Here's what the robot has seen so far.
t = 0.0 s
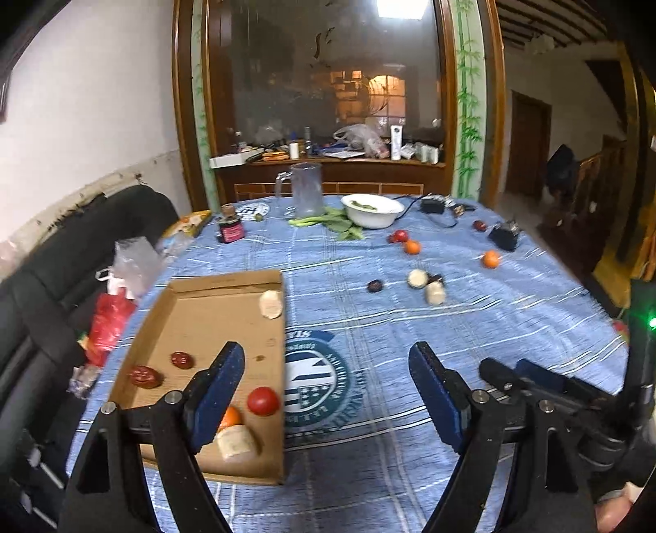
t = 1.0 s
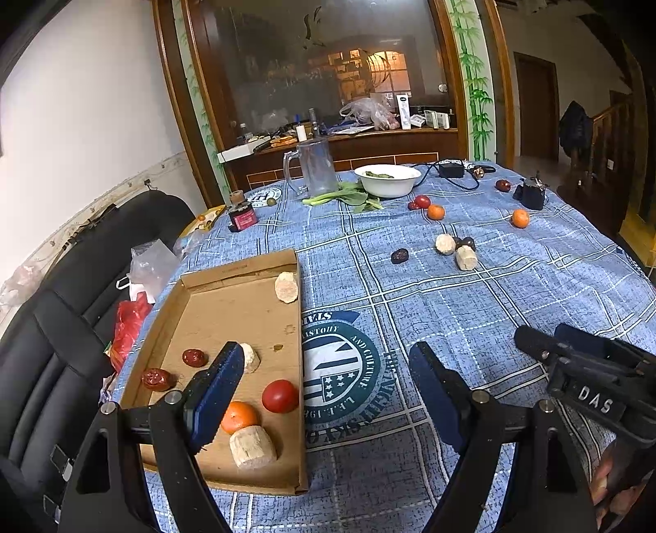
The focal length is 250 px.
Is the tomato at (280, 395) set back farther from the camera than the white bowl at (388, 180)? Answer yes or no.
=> no
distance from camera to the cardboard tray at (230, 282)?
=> 37.2 centimeters
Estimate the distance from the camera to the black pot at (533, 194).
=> 38.0 centimeters
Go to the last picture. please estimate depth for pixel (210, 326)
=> 30.9 centimeters
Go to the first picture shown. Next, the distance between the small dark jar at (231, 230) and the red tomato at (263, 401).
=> 42.5 centimeters
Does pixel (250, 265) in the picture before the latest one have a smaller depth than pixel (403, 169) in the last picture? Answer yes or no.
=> yes
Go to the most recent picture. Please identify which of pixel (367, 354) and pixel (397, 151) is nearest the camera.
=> pixel (367, 354)
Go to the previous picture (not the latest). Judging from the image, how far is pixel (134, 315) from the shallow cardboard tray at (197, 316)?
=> 13.5 centimeters
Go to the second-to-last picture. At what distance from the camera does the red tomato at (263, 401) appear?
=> 21.3 centimeters
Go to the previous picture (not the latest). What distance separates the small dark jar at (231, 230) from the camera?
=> 53.9 centimeters
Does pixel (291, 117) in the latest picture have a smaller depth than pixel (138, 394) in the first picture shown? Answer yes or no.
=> no
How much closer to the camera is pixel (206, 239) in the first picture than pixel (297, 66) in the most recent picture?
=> 36.9 centimeters
